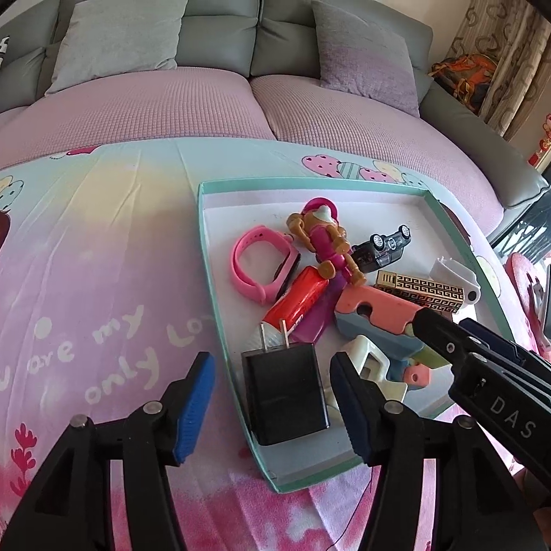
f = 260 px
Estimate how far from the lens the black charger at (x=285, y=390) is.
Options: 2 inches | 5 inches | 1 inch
5 inches
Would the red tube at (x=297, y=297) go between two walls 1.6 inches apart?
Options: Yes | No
Yes
